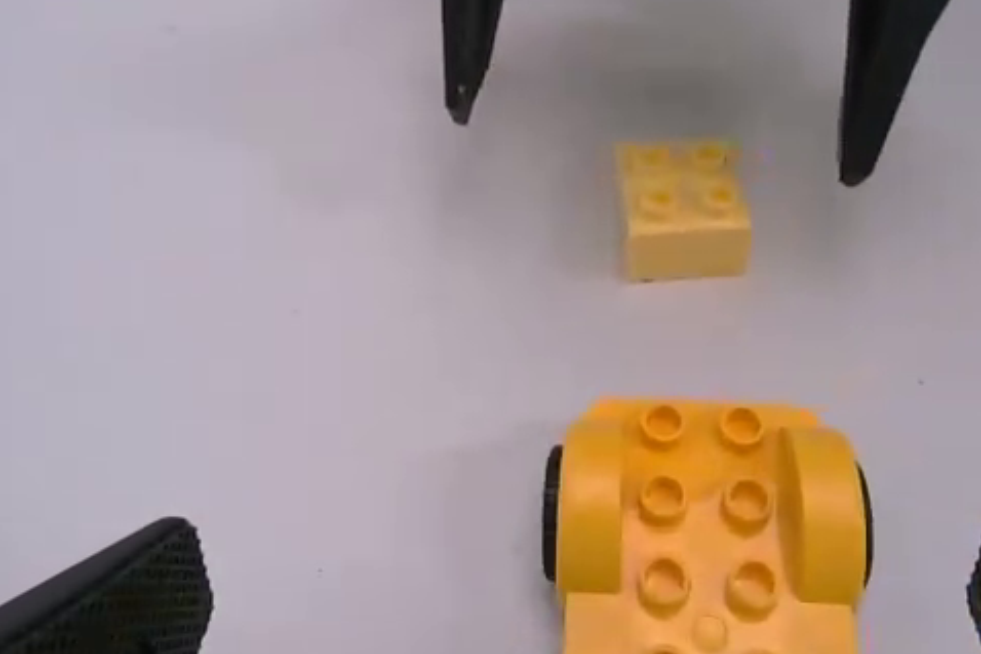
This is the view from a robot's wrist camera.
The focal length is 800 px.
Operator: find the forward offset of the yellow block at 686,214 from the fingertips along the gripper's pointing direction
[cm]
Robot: 12.2 centimetres
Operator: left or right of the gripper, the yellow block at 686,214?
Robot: right
